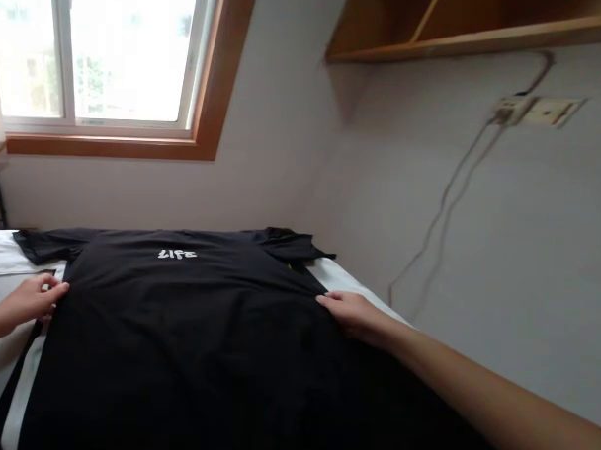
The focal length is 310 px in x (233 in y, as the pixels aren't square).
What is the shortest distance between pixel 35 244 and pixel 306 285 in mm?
494

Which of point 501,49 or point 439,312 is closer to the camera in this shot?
point 501,49

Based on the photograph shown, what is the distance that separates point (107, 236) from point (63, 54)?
100.2 cm

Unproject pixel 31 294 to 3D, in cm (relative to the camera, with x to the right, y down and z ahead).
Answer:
(-29.6, 11.5, 28.6)

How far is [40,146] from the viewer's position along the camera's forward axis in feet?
3.143

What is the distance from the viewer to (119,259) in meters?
0.497

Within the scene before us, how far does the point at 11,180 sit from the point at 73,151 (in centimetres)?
33.5

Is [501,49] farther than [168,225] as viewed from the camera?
No

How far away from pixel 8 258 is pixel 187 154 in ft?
3.189

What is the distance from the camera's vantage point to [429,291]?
125.0cm

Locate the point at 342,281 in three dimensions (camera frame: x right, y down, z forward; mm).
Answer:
(64, 129, 651)

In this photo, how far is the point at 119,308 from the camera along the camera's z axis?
1.297 feet

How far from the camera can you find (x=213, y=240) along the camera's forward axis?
0.675m

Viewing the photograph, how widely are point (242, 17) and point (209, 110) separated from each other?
37.6cm

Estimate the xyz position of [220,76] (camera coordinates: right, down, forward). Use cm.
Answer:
(-25.5, -72.0, 115.2)

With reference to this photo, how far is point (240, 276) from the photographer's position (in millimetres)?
568

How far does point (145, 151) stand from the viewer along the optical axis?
3.879 feet

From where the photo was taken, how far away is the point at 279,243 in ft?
2.352

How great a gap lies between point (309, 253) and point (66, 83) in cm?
115.3

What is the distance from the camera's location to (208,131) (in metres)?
1.246
